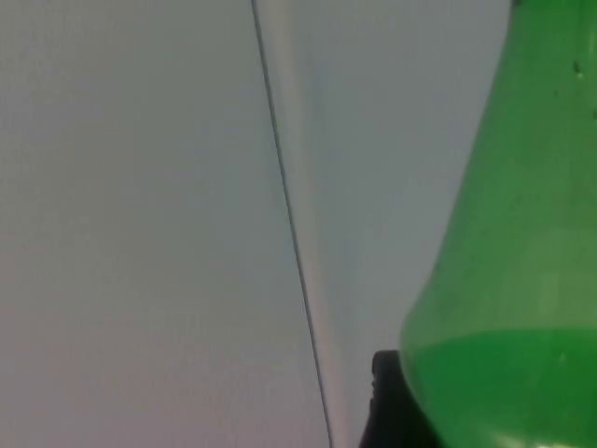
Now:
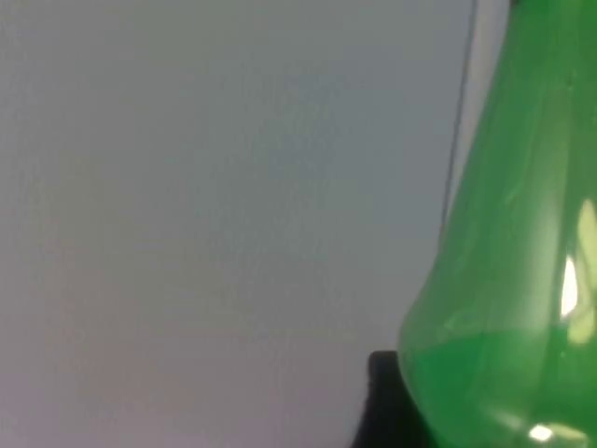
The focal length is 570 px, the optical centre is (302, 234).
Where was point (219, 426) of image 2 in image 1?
out of view
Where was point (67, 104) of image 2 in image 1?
out of view
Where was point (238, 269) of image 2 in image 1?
out of view
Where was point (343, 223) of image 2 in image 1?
out of view
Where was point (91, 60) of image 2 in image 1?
out of view
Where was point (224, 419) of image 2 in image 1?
out of view
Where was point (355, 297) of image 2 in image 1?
out of view
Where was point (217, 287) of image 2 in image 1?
out of view
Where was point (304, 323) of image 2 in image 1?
out of view
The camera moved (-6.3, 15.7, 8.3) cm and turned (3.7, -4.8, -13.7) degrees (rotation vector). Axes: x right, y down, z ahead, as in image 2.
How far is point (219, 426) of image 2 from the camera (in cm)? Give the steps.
Same point in image 1: out of view, so can't triangulate
Depth ≈ 25.3 cm
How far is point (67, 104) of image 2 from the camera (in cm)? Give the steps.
Same point in image 1: out of view, so can't triangulate
Depth ≈ 18.6 cm
